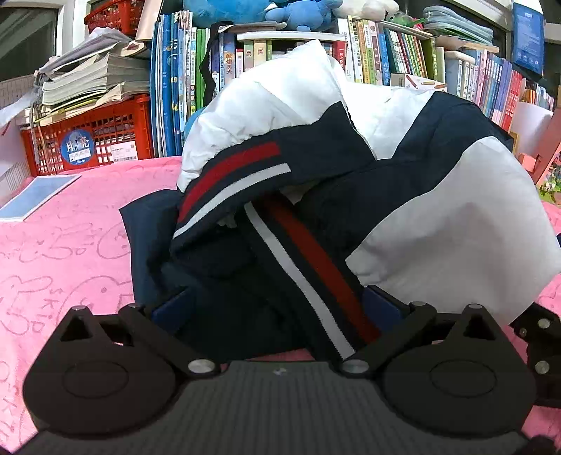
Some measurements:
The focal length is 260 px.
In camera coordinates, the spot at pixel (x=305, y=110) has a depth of 182 mm.
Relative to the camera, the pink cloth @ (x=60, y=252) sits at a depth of 204 mm.
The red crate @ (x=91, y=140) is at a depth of 393 mm.
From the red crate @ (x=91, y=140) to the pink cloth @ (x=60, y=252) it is 303 mm.
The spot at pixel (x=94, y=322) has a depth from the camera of 70 mm.
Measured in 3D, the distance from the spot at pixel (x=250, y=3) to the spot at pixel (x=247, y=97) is 341 mm.
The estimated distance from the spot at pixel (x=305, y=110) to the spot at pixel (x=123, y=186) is 307 mm.
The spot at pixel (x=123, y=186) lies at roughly 347 mm from the camera.
